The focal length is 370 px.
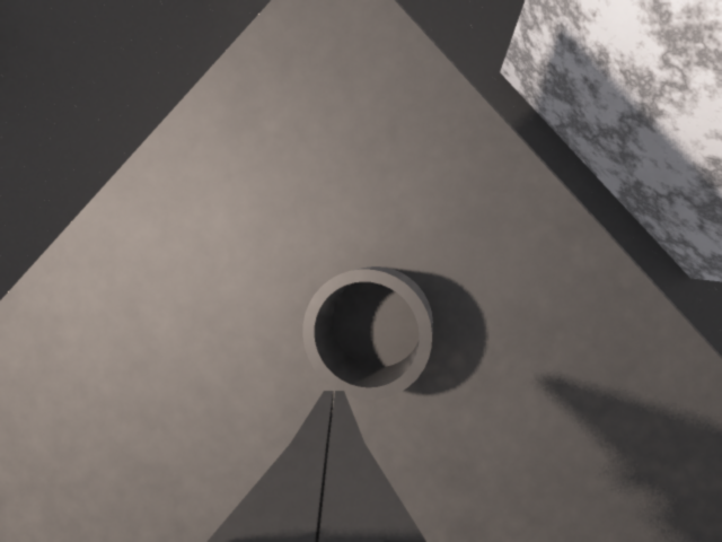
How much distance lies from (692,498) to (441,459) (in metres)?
0.178

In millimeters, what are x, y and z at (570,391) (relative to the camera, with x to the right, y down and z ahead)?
(159, 91, 280)

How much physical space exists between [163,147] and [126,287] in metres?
0.138

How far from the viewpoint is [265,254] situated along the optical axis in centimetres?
32.4

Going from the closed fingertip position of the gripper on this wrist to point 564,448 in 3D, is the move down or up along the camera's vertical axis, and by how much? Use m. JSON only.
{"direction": "down", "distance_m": 0.079}

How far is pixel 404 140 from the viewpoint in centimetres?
29.5

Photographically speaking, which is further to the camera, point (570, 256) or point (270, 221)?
point (270, 221)

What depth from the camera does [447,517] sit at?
304 mm

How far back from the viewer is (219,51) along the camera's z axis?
1155mm

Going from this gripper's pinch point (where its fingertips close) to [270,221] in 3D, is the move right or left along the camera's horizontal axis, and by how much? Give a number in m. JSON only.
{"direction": "left", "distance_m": 0.067}

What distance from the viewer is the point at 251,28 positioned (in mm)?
316

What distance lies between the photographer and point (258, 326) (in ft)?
1.081

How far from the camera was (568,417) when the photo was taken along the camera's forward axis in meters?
0.281

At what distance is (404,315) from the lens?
0.992 feet

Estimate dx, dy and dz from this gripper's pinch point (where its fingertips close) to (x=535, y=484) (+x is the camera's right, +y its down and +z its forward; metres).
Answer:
(0.149, 0.110, 0.115)

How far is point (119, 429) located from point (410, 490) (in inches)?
11.40

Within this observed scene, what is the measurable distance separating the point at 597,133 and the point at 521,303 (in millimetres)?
750

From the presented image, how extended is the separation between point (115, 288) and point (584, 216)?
0.418 meters

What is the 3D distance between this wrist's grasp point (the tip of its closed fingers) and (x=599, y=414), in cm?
22.4

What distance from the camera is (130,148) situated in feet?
4.064

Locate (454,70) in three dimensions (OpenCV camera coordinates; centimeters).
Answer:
(7.2, -15.5, 28.4)

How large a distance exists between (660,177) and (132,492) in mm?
1007

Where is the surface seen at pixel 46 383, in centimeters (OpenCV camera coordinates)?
(-32.6, 11.7, 38.2)
